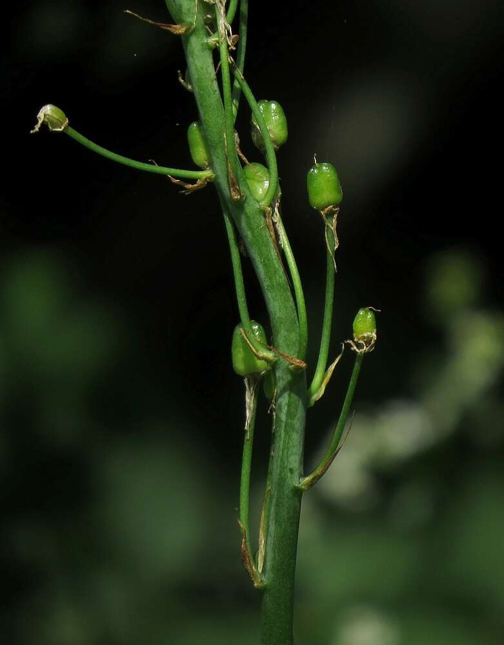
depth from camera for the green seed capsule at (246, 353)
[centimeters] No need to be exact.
19 centimeters, roughly.
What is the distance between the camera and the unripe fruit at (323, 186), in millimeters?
186 millimeters, roughly.
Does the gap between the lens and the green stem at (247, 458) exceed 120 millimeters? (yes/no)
yes
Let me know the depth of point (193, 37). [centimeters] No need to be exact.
Roughly 18 centimeters.
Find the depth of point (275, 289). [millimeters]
About 188 millimeters.
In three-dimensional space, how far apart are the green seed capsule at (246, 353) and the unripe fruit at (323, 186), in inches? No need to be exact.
The distance is about 1 inch.
